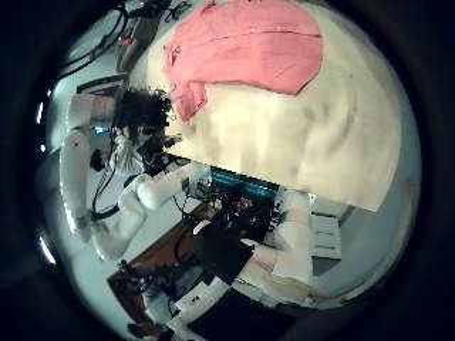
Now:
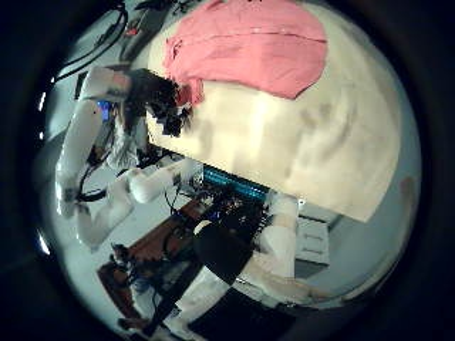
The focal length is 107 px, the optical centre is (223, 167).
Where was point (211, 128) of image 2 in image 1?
[215, 130]
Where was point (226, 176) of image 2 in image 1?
[235, 177]
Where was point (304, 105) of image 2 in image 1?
[307, 100]
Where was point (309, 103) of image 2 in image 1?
[310, 97]
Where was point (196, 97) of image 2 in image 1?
[199, 100]
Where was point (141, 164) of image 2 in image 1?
[147, 170]
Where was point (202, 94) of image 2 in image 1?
[205, 97]
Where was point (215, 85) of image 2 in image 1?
[217, 87]
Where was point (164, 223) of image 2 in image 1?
[175, 228]
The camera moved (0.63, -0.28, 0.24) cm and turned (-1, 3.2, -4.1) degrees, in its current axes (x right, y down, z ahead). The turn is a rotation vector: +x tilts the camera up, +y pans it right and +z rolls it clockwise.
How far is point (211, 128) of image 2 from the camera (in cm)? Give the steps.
Match in image 1: (215, 130)
Lens distortion: small
Corrected for the turn = (215, 130) rotated by (1, -3.2, 4.1) degrees = (212, 127)
Shift in x = 212 - 211 = 1 px, too small to triangulate
Depth ~ 36.3 cm
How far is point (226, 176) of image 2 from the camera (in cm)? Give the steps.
Match in image 1: (235, 177)
Lens distortion: small
Corrected for the turn = (235, 177) rotated by (1, -3.2, 4.1) degrees = (228, 176)
Shift in x = 228 - 226 = 2 px, too small to triangulate
Depth ~ 47.3 cm
